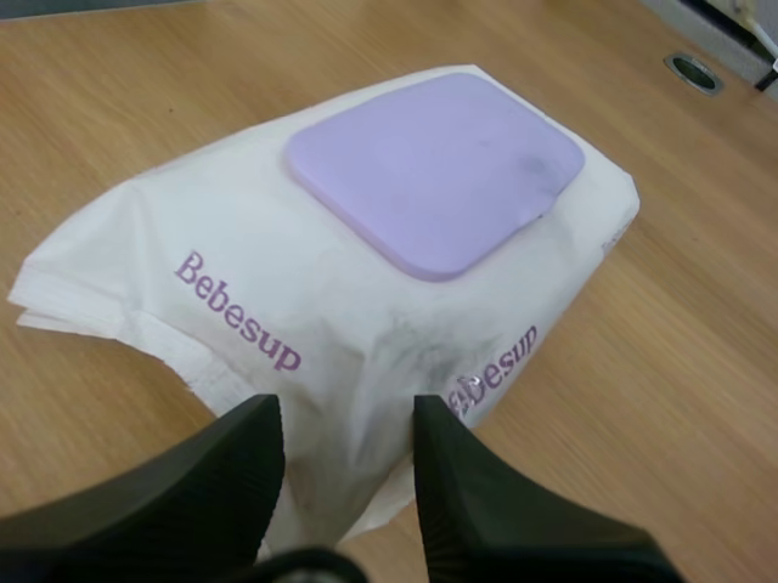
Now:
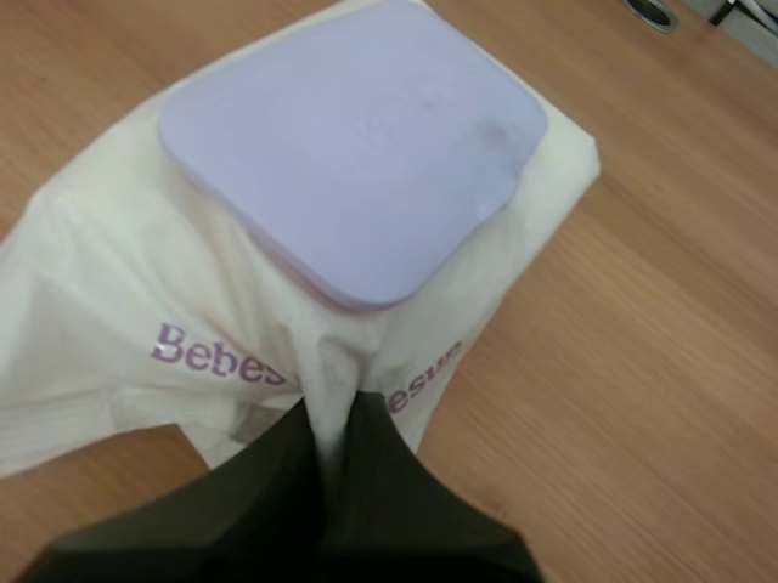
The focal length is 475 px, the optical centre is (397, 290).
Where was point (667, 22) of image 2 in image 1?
[713, 86]
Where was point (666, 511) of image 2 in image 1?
[691, 539]
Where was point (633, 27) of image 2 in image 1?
[679, 89]
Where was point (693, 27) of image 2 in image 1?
[739, 91]
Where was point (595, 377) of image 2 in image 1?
[627, 405]
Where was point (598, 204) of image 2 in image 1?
[638, 249]
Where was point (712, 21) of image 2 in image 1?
[758, 86]
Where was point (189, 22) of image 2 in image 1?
[285, 69]
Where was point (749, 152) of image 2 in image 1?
out of view
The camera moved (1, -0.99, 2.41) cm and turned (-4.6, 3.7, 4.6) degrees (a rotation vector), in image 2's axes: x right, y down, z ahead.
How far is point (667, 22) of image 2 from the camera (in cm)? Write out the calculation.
In image 1: (713, 86)
Lens distortion: small
Without the rotation = (713, 86) rotated by (4.6, -3.7, -4.6) degrees = (663, 24)
Parallax in x = 663 - 667 = -4 px, too small to triangulate
Estimated depth ~ 47.0 cm
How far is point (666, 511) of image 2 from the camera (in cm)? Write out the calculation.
In image 1: (691, 539)
Lens distortion: small
Without the rotation = (691, 539) rotated by (4.6, -3.7, -4.6) degrees = (657, 463)
Parallax in y = 463 - 511 = -48 px
Pixels from centre = 463 - 290 = 173 px
Depth = (focal length * move down - pixels from centre * move ahead) / parallax = (475 * (-0.99) - 173 * 2.41) / (-48) = (-470.25 - 416.93) / (-48) = -887.18 / (-48) = 18.5 cm
